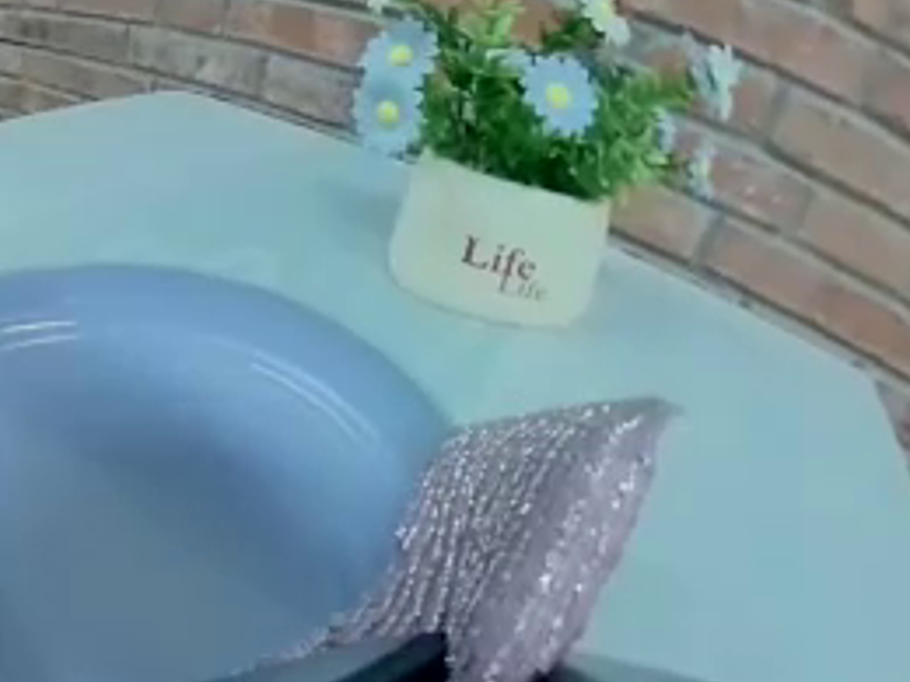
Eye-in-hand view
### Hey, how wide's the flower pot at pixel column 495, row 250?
2.8 inches

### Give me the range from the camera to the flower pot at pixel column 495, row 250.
10.4 inches

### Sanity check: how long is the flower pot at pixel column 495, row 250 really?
4.4 inches

